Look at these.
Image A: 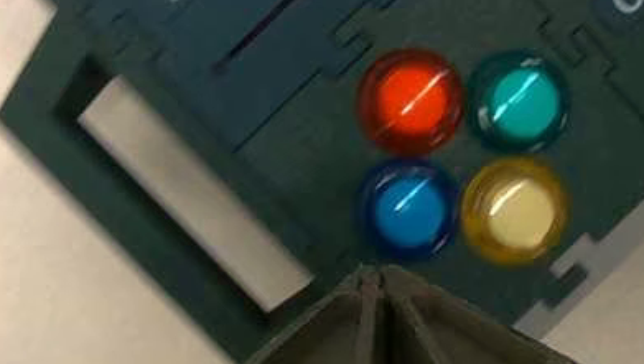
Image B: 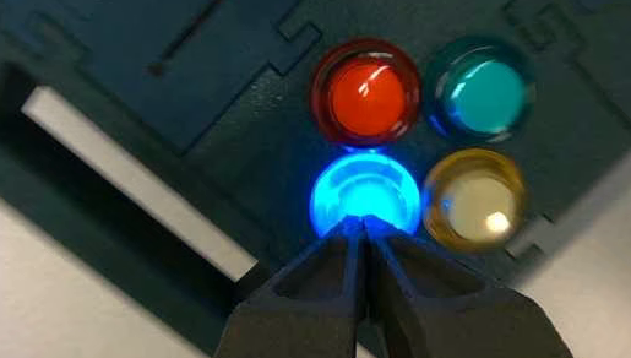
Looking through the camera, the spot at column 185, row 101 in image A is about twenty-two centimetres away.
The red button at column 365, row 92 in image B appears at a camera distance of fourteen centimetres.
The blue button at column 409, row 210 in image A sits twenty-one centimetres from the camera.
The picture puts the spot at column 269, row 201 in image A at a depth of twenty-two centimetres.
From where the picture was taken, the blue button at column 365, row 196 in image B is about fifteen centimetres away.
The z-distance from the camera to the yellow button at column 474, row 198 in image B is sixteen centimetres.
